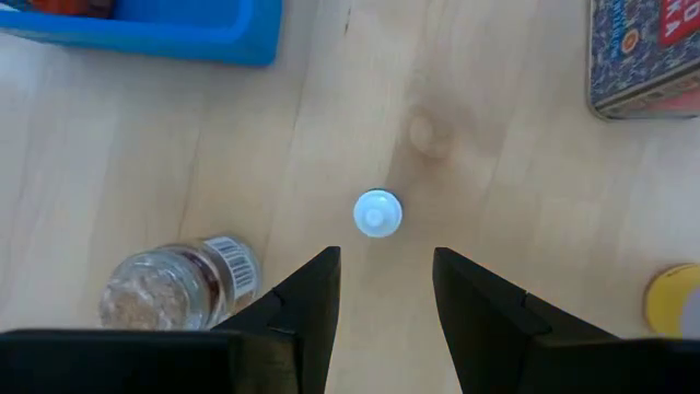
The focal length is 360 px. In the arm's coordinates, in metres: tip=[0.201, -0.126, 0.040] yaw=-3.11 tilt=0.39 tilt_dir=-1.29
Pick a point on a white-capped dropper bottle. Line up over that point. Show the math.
White-capped dropper bottle: at (376, 213)
Where the gripper would land: (387, 245)
Error right in the image ~ -0.004 m
Error up in the image ~ 0.014 m
Image right, in the arm's axes = (cos(yaw), sin(yaw)) = (cos(-3.11), sin(-3.11)) = (-1.000, -0.032)
Image up, in the arm's axes = (-sin(yaw), cos(yaw)) = (0.032, -1.000)
Move = error right * image right + error up * image up = -0.004 * (-1.000, -0.032) + 0.014 * (0.032, -1.000) = (0.004, -0.014) m
Goal = tip + move = (0.201, -0.126) + (0.004, -0.014) = (0.205, -0.140) m
Distance to move = sqrt(0.004**2 + (-0.014)**2) = 0.015 m
Lined up already (within 0.02 m)? 0.015 < 0.02, so yes
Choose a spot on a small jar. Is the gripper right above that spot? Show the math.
Small jar: at (179, 287)
Where the gripper would land: (387, 245)
Error right in the image ~ -0.071 m
Error up in the image ~ -0.011 m
Image right, in the arm's axes = (cos(yaw), sin(yaw)) = (cos(-3.11), sin(-3.11)) = (-1.000, -0.032)
Image up, in the arm's axes = (-sin(yaw), cos(yaw)) = (0.032, -1.000)
Move = error right * image right + error up * image up = -0.071 * (-1.000, -0.032) + (-0.011) * (0.032, -1.000) = (0.071, 0.013) m
Goal = tip + move = (0.201, -0.126) + (0.071, 0.013) = (0.272, -0.113) m
Distance to move = sqrt(0.071**2 + 0.013**2) = 0.072 m
Lined up (within 0.02 m)? 0.072 >= 0.02, so no
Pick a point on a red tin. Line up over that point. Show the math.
Red tin: at (645, 55)
Where the gripper would land: (387, 245)
Error right in the image ~ 0.084 m
Error up in the image ~ 0.065 m
Image right, in the arm's axes = (cos(yaw), sin(yaw)) = (cos(-3.11), sin(-3.11)) = (-1.000, -0.032)
Image up, in the arm's axes = (-sin(yaw), cos(yaw)) = (0.032, -1.000)
Move = error right * image right + error up * image up = 0.084 * (-1.000, -0.032) + 0.065 * (0.032, -1.000) = (-0.082, -0.068) m
Goal = tip + move = (0.201, -0.126) + (-0.082, -0.068) = (0.119, -0.194) m
Distance to move = sqrt((-0.082)**2 + (-0.068)**2) = 0.107 m
Lined up already (within 0.02 m)? 0.107 >= 0.02, so no
